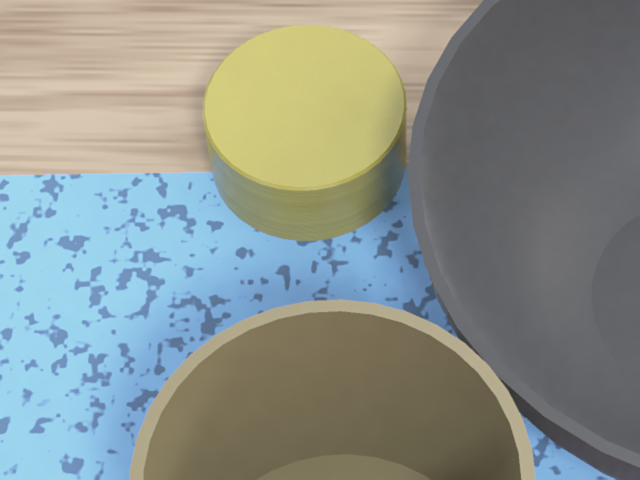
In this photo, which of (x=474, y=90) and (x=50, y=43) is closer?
(x=474, y=90)

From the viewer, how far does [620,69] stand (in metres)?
0.482

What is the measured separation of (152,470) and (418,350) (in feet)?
0.217

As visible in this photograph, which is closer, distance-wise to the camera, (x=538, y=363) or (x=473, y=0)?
(x=538, y=363)

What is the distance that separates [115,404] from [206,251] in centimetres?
5.4

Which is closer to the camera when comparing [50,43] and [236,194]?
[236,194]

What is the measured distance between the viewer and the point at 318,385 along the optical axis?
0.414 meters

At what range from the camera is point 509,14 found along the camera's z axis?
452 mm

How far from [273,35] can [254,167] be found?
0.152 ft

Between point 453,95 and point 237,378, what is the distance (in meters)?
0.101

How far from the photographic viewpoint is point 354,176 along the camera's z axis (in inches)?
18.36

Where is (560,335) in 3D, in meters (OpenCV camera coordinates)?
(0.065, 0.026, 0.461)

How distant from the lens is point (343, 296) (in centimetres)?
47.9

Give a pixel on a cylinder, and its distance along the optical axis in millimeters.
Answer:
[306,132], 474 millimeters

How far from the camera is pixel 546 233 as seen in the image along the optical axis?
18.70 inches

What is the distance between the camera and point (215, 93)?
0.483 metres

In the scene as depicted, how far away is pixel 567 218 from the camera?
48.0 cm

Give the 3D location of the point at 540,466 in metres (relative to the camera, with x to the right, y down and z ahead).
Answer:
(0.058, 0.060, 0.449)
